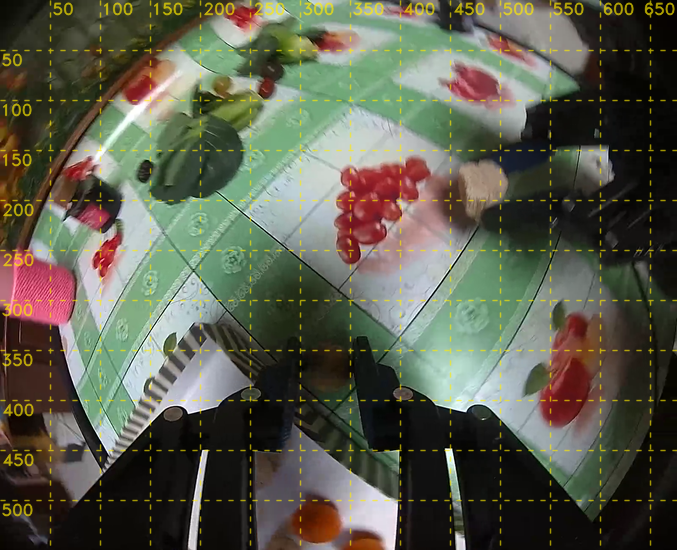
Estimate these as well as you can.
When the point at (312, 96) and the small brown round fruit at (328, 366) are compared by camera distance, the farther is the point at (312, 96).
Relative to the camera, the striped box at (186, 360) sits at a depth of 134 millimeters.
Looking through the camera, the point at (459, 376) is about 130 millimeters away.
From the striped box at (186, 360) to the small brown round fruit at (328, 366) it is 86 millimeters.
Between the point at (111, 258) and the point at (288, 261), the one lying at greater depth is the point at (111, 258).
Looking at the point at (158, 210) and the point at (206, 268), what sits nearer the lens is the point at (206, 268).
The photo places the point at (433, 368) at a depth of 135 millimeters.
